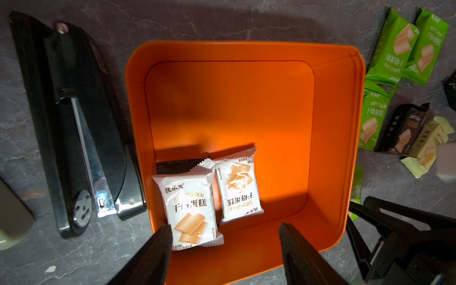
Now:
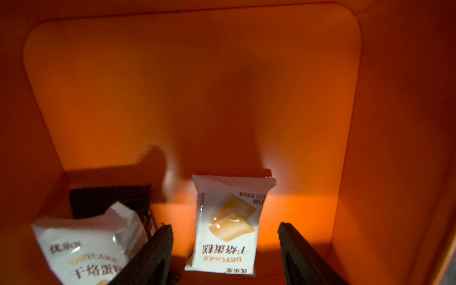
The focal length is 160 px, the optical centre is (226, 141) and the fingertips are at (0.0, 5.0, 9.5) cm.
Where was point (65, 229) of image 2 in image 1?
[175, 176]
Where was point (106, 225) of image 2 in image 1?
[200, 172]
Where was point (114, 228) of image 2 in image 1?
[205, 173]
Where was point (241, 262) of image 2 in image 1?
[252, 204]
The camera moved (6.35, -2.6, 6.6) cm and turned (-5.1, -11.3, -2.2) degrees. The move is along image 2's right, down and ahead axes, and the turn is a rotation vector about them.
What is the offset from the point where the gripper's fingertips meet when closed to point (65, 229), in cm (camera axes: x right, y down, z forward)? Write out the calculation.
Same point in image 1: (175, 176)
Lens distortion: small
Without the rotation = (175, 176) rotated by (5.1, 11.3, 2.2) degrees = (208, 159)
Shift in x = 208 − 65 = 143 px
Pixels from centre = 208 − 226 = -18 px
Depth = (focal length × move right − pixels from centre × move ahead) ÷ shift = (160 × 6.35 − (-18) × 6.6) ÷ 143 = (1016 − (-118.8)) ÷ 143 = 1134.8 ÷ 143 = 7.9 cm
Right of the camera ≈ -7.9 cm
Down from the camera ≈ 4.1 cm
Offset = (right, down, depth) − fingertips = (-7.9, 4.1, 7.9) − (0.0, 5.0, 9.5) = (-7.9, -0.9, -1.6) cm
Is that point where the fingertips would close? no
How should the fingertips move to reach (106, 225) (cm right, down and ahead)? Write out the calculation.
Same point in image 1: (200, 172)
Lens distortion: small
Without the rotation = (200, 172) rotated by (5.1, 11.3, 2.2) degrees = (231, 157)
Shift in x = 231 − 106 = 125 px
Pixels from centre = 231 − 226 = 5 px
Depth = (focal length × move right − pixels from centre × move ahead) ÷ shift = (160 × 6.35 − 5 × 6.6) ÷ 125 = (1016 − 33) ÷ 125 = 983 ÷ 125 = 7.9 cm
Right of the camera ≈ -5.9 cm
Down from the camera ≈ 3.9 cm
Offset = (right, down, depth) − fingertips = (-5.9, 3.9, 7.9) − (0.0, 5.0, 9.5) = (-5.9, -1.1, -1.6) cm
Is that point where the fingertips would close? no
